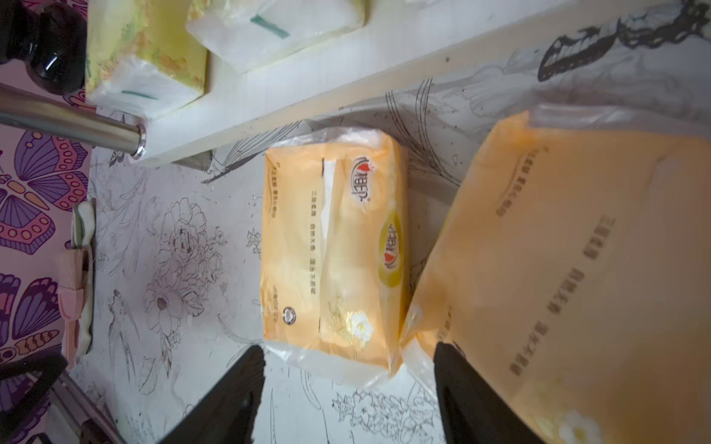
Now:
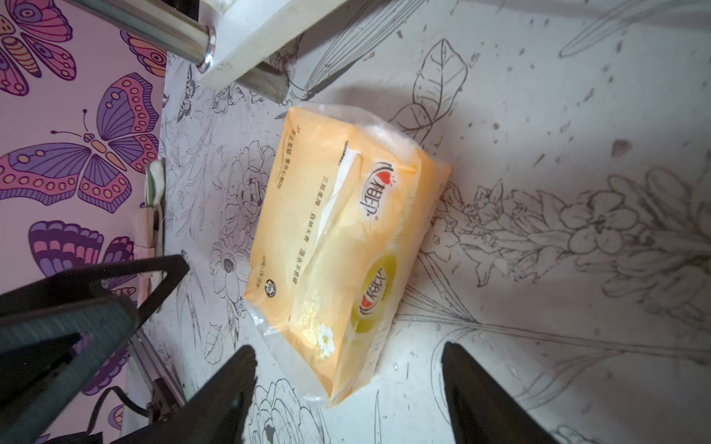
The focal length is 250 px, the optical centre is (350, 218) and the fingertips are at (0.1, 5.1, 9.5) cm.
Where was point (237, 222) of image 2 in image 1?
[170, 266]
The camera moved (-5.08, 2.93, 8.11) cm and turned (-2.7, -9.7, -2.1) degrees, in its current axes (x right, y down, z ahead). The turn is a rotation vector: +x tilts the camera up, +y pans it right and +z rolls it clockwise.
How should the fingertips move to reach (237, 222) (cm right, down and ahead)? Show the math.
Match in image 1: (170, 266)
Lens distortion: small, but non-square pixels can throw off triangulation
Depth ≈ 27.0 cm
Right of the camera = (x - centre x) · depth / focal length = (237 - 350) · 27.0 / 250 = -12.2 cm
Down from the camera = (y - centre y) · depth / focal length = (222 - 218) · 27.0 / 250 = 0.4 cm
Offset = (right, down, depth) - fingertips = (-12.2, 0.4, 27.0) - (0.1, 5.1, 9.5) = (-12.3, -4.7, 17.5) cm
Would the fingertips close on that exact spot? no
